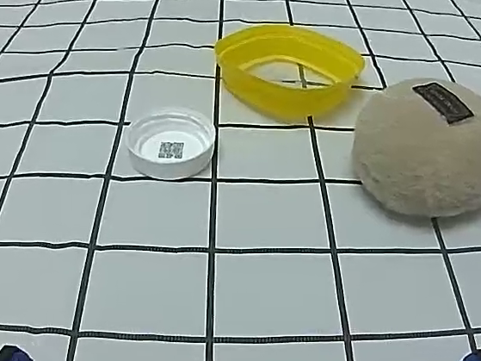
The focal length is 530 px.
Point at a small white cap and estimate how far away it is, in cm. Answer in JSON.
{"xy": [171, 143], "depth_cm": 24.2}
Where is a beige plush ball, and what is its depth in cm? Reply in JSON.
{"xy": [429, 151], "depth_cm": 19.3}
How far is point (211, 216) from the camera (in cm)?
21.2
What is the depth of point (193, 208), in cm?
21.4
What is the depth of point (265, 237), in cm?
20.6
